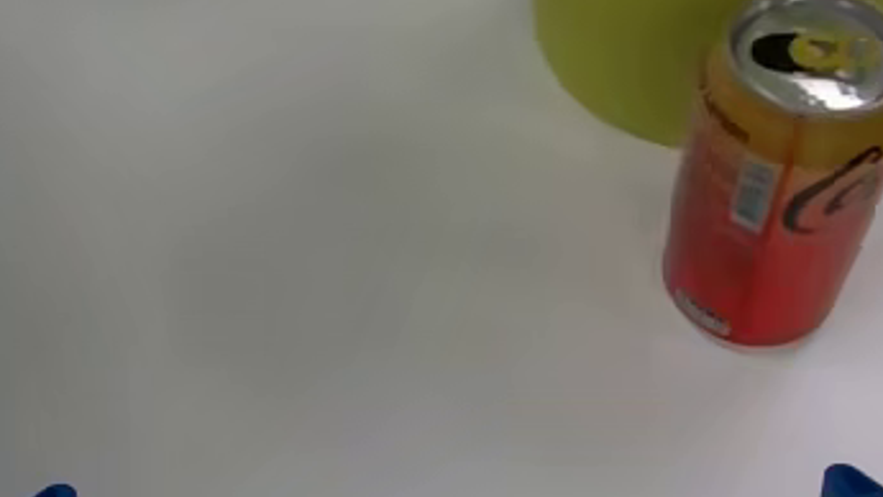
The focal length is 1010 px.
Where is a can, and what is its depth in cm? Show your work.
Location: (787, 201)
Edges: (691, 127), (874, 208)
Size in pixels = √((874 - 691)² + (208 - 127)²) = 200 px
True size ≈ 6.1 cm
Depth = focal length × true size / size in pixels = 1010 × 6.1 / 200 = 30.8 cm
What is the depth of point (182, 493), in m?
0.35
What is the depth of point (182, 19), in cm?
51.3
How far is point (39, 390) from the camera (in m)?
0.37
